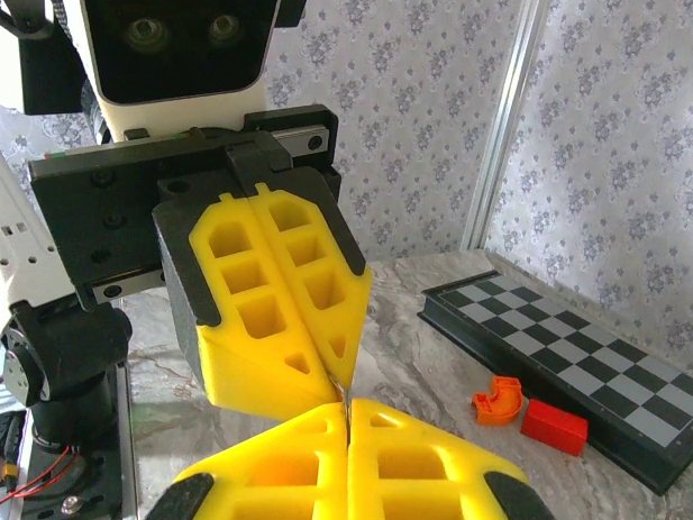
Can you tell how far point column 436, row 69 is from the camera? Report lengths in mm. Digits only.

782

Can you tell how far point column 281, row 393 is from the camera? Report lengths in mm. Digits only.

108

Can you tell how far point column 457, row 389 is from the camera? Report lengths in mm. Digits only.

539

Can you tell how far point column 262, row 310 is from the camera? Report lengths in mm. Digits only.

114

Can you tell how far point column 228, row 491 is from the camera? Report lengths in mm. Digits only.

60

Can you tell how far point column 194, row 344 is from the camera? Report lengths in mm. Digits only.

114

